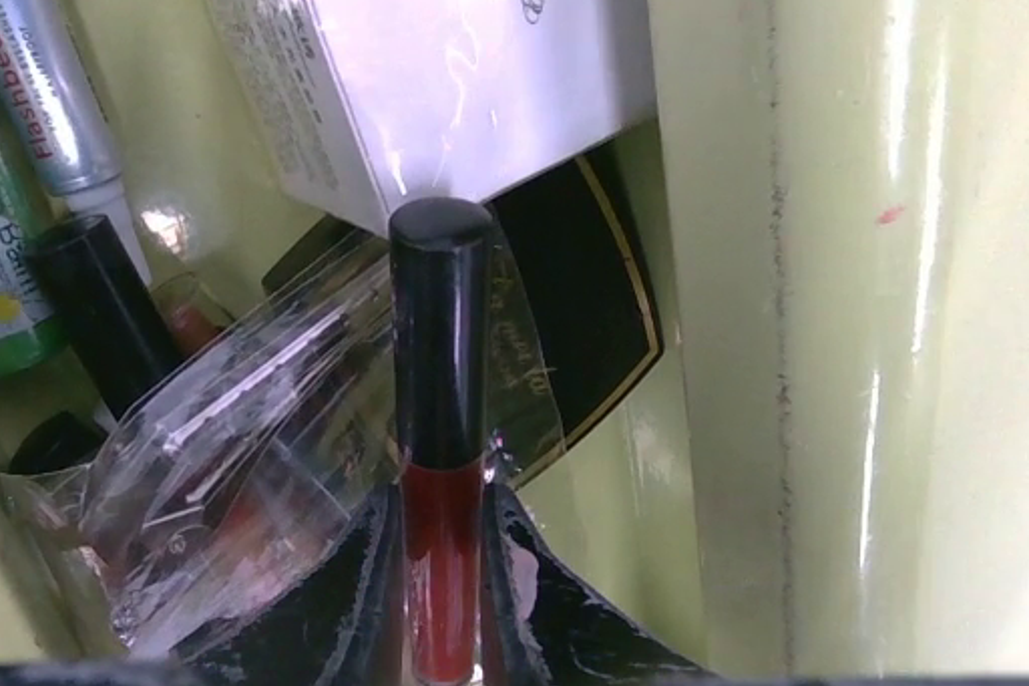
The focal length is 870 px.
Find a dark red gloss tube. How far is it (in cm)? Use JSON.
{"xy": [441, 226], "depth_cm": 11.1}
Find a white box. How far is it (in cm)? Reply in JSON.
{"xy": [435, 35], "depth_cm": 11.0}
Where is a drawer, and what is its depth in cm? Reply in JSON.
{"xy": [931, 471], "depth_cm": 10.8}
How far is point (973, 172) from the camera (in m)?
0.09
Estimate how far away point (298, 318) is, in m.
0.14
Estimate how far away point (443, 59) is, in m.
0.11
